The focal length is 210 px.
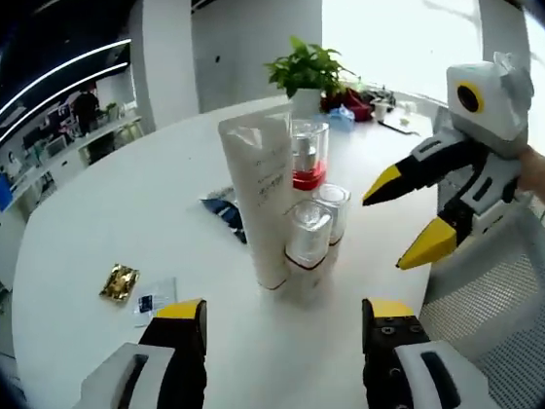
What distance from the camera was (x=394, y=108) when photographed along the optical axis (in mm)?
1210

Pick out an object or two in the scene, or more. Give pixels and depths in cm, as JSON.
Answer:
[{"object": "card", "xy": [153, 300], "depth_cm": 20.6}, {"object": "flat sachet", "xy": [224, 210], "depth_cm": 33.2}, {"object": "pump bottle", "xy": [308, 154], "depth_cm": 15.7}, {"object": "tall white tube", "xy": [256, 193], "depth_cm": 12.1}, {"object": "bench", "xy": [122, 217], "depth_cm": 34.2}, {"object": "gold packet", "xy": [119, 281], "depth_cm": 22.3}]

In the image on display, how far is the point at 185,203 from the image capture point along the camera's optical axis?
1.197ft

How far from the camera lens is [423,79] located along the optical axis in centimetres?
133.8

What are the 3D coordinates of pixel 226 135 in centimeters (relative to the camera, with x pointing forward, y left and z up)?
(9.4, 2.2, 3.3)

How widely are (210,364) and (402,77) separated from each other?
2385 millimetres

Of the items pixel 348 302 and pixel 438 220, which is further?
pixel 348 302

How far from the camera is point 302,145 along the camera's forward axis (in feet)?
0.499

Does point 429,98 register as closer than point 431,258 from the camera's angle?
No

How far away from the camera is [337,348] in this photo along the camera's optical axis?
159 millimetres

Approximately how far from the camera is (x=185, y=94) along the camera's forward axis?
7.671ft

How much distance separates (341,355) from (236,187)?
0.181 meters

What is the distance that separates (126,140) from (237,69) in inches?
78.94

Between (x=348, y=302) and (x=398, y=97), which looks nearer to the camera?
(x=348, y=302)

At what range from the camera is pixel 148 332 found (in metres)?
0.066

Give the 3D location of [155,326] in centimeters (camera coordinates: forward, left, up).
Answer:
(7.2, 5.5, -5.6)

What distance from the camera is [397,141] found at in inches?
24.25

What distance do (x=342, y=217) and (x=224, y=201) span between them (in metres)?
0.239
